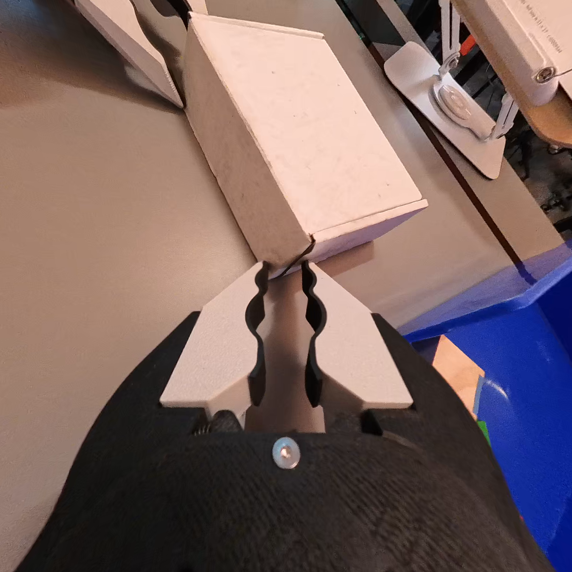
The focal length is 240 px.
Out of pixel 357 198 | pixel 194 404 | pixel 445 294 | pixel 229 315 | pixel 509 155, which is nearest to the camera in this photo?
pixel 194 404

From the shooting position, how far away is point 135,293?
13.0 centimetres

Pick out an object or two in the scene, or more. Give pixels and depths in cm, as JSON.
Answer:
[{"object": "blue bin", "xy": [510, 356], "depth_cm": 23.1}, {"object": "plain wooden cube", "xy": [455, 371], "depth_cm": 14.4}]

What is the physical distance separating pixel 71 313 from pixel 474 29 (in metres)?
0.416

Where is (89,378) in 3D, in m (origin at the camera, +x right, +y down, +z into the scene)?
(-0.091, 0.043, 0.112)

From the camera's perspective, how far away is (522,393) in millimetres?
220

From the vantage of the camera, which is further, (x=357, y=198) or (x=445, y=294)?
(x=445, y=294)

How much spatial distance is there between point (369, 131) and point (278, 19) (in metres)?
0.221

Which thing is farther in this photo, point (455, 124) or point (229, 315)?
point (455, 124)

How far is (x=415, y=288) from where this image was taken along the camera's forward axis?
21.5 centimetres

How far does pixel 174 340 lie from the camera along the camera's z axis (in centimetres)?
8.1

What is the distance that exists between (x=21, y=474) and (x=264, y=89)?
0.707 ft

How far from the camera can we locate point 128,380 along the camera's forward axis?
0.068 m

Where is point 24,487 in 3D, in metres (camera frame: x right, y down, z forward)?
(-0.102, 0.079, 0.094)

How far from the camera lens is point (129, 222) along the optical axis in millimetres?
140

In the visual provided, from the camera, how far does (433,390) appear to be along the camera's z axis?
66 mm

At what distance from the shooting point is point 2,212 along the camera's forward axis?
11.8cm

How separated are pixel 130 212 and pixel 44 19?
151 mm
